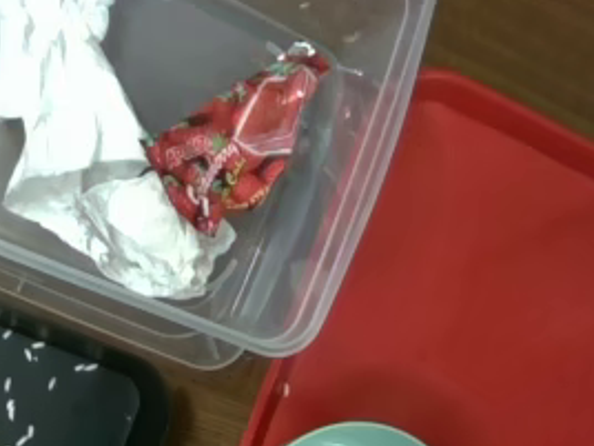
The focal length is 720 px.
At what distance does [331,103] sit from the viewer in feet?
1.296

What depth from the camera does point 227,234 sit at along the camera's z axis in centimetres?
35.6

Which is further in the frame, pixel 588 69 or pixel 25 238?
pixel 588 69

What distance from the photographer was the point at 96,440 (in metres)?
0.343

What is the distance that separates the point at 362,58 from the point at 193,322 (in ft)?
0.557

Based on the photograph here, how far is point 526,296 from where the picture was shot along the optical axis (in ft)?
1.420

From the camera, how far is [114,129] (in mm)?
327

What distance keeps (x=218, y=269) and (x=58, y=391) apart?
0.101m

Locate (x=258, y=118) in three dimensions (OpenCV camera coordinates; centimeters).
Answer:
(-2.1, -5.3, 37.2)

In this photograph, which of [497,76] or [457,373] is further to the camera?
[497,76]

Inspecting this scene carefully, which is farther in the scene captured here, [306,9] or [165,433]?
[306,9]

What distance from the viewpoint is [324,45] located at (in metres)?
0.401

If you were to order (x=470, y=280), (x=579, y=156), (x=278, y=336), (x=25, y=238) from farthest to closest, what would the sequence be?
(x=579, y=156) > (x=470, y=280) > (x=25, y=238) > (x=278, y=336)

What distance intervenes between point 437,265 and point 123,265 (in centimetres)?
19.4

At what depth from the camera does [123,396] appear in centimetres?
35.0

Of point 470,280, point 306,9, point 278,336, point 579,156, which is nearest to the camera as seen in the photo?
point 278,336

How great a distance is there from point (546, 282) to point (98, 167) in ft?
0.883

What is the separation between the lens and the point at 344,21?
0.379 meters

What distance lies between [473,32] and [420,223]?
124 millimetres

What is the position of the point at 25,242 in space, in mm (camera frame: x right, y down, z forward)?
(-131, 9, 334)

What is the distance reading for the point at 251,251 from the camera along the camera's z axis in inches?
14.91

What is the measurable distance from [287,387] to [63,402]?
116mm

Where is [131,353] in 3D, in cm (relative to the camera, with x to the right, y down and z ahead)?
(-8.3, 6.6, 35.1)
